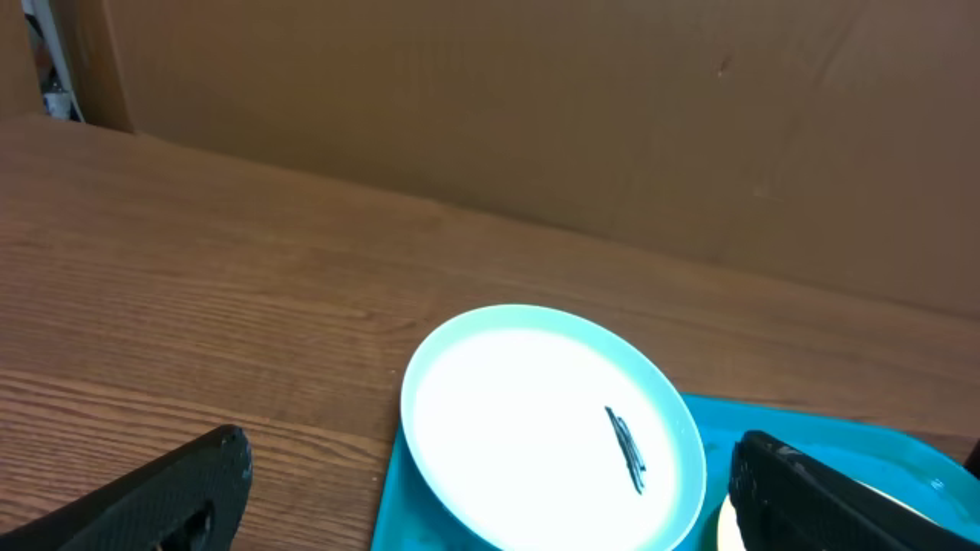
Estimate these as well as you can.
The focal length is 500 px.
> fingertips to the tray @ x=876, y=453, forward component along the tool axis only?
about 20.6 centimeters
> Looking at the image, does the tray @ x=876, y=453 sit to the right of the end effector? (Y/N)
Y
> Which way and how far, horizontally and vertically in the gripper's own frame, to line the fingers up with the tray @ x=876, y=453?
29.2 centimeters to the right and 21.2 centimeters down
